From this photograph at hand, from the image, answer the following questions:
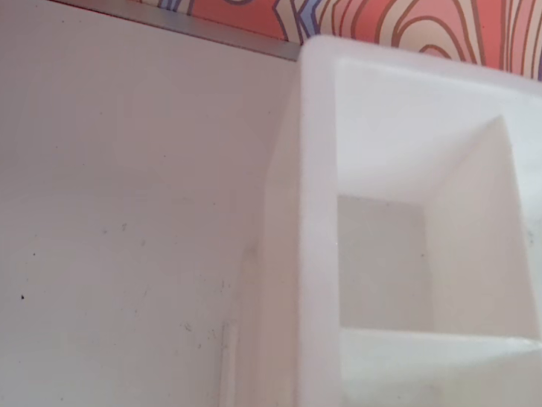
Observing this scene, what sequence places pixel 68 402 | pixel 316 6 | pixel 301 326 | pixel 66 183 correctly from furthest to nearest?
pixel 316 6 → pixel 66 183 → pixel 68 402 → pixel 301 326

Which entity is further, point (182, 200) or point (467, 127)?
point (182, 200)

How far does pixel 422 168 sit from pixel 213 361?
23.9cm

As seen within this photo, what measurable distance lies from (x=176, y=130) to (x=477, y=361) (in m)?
0.34

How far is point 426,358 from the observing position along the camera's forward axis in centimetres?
12.3

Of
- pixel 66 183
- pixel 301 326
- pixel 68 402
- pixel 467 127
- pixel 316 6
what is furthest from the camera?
pixel 316 6

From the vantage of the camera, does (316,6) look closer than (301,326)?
No

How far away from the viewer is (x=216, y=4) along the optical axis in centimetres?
48.6

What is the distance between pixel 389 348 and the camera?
0.377ft

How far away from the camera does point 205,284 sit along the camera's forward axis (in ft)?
1.22

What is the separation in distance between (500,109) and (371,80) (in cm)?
4.0

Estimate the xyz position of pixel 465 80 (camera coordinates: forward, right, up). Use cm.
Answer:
(13.2, 5.3, 3.1)

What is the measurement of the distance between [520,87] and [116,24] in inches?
15.80

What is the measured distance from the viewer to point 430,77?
131mm

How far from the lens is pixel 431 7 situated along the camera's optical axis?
45.5 cm

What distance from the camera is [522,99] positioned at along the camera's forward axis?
0.443 feet

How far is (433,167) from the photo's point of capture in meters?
0.16

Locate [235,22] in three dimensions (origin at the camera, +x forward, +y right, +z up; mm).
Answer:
(497, -31, 163)

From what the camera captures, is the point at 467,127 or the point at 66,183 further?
the point at 66,183

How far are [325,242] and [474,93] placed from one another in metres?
0.07

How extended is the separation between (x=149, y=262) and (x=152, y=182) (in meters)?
0.06

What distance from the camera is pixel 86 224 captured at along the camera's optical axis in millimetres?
377

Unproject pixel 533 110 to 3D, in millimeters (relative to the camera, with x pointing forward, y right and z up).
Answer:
(138, 76, 25)
